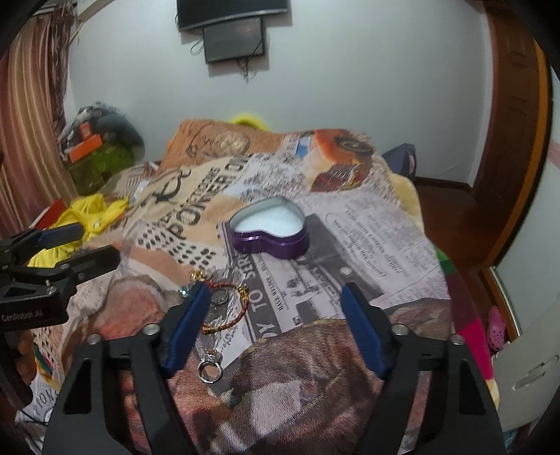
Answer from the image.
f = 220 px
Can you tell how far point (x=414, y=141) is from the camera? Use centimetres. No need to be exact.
130 cm from the camera.
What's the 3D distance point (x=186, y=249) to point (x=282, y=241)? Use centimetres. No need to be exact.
Somewhere around 14 cm.
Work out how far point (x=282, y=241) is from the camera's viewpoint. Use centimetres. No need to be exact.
Maybe 25 cm.
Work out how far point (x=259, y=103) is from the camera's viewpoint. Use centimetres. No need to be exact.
Point (x=259, y=103) sits about 128 cm away.
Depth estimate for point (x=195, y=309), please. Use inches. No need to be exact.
Maybe 4 in.
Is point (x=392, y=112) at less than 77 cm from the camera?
no
